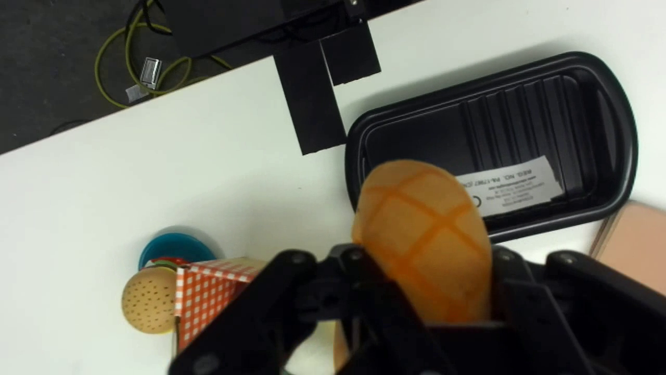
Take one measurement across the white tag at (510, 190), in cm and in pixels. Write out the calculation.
Physical size ≈ 4.3 cm
Edge pixels: (505, 167), (515, 210)
Size in the image = √((515 - 505)² + (210 - 167)²) = 44 px
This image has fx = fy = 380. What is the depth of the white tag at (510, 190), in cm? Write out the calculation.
Depth = focal length × physical size / size in the image = 380 × 4.3 / 44 = 37.1 cm
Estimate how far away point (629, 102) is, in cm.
35.8
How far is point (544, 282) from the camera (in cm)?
11.6
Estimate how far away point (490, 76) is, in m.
0.339
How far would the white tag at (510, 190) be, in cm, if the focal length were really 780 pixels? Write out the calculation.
Depth = focal length × physical size / size in the image = 780 × 4.3 / 44 = 76.2 cm
